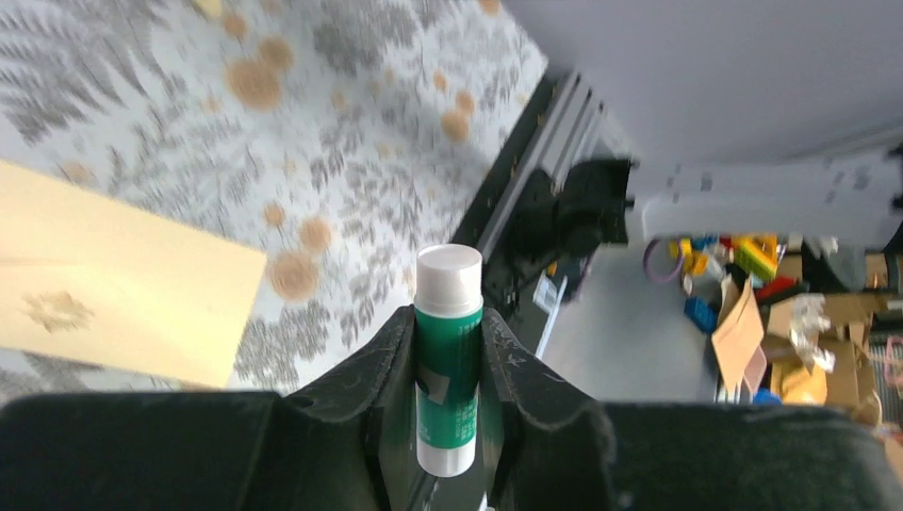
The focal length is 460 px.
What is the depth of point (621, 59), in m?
0.665
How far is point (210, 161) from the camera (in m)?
0.364
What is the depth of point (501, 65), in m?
0.604
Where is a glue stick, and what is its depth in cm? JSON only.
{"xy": [449, 263], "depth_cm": 12.0}
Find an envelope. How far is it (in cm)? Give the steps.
Position in the image: (130, 287)
Opposite edges: (85, 361), (134, 208)
Size in pixels = sqrt((134 - 85)^2 + (361 - 208)^2) = 161 px
True size ≈ 10.8 cm
Distance = focal length * true size / size in pixels = 460 * 10.8 / 161 = 30.9 cm
